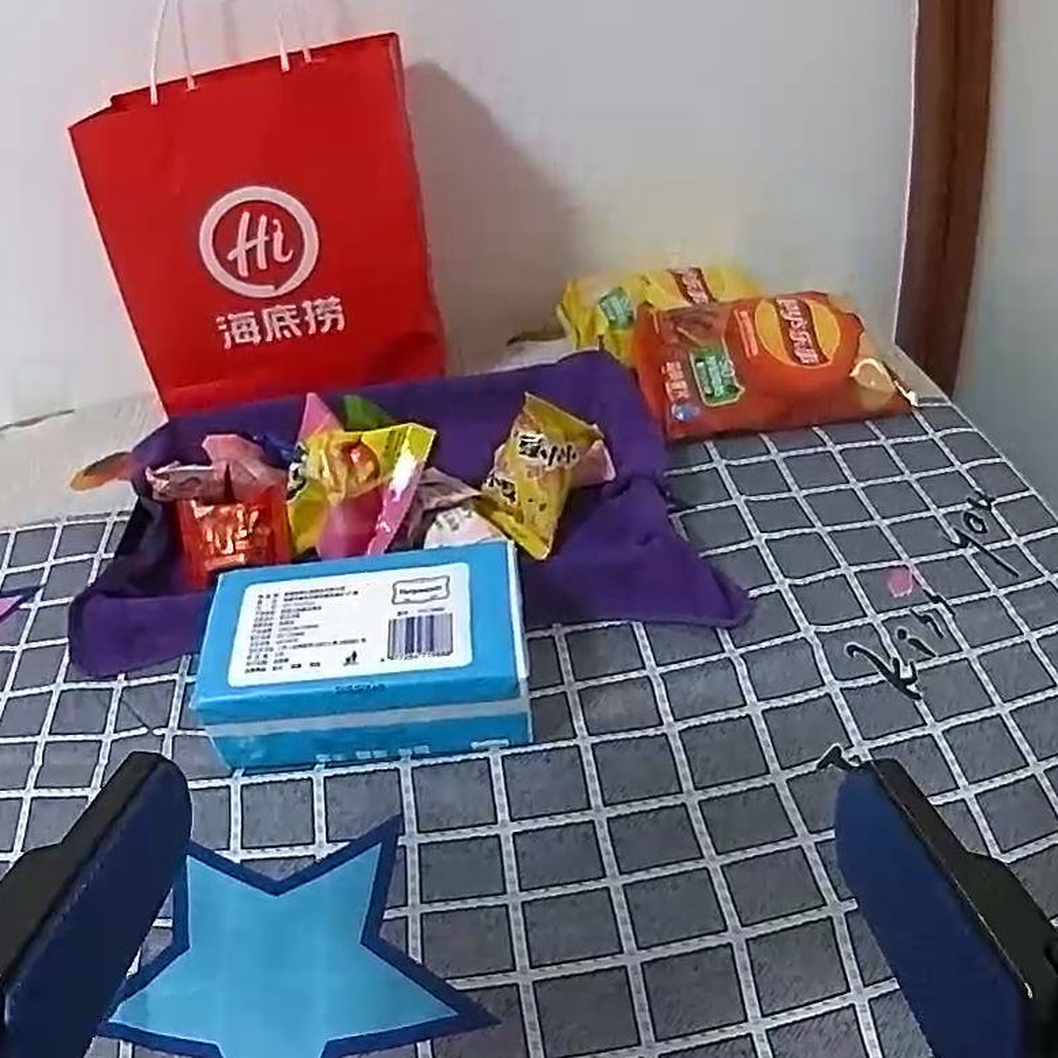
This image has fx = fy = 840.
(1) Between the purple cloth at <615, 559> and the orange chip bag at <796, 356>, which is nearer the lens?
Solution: the purple cloth
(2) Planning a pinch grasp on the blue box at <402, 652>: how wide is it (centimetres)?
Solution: 9.8 cm
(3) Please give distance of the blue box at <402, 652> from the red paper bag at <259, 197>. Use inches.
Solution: 13.2 in
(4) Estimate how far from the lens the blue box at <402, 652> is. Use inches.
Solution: 14.6 in
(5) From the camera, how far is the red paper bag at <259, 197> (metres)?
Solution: 0.515 m
